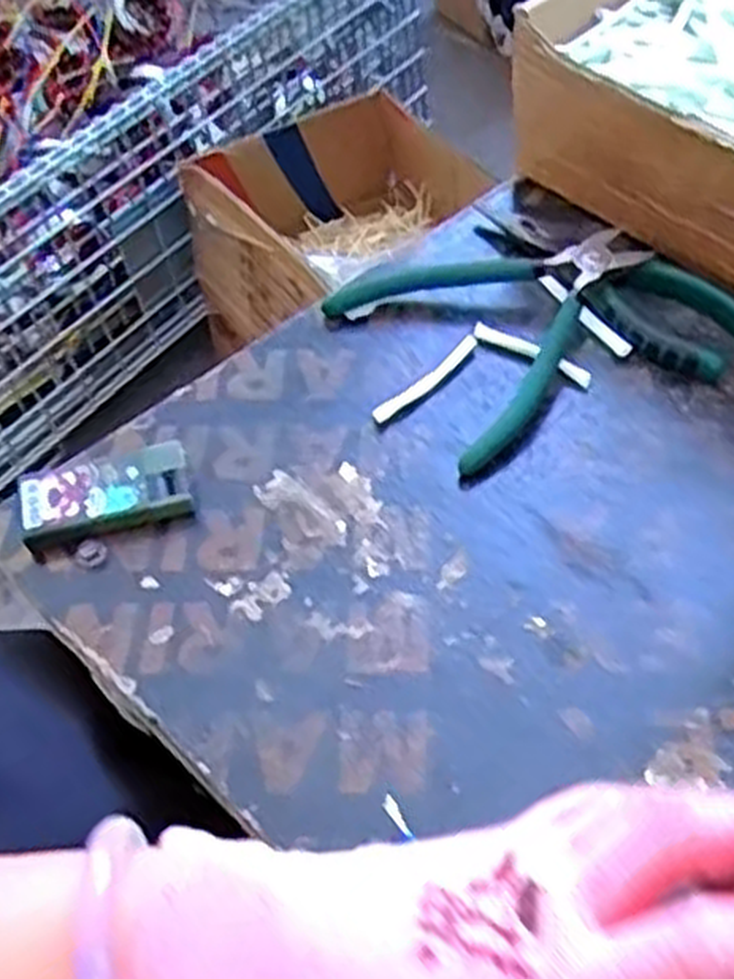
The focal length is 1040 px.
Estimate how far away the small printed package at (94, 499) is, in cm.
43.1
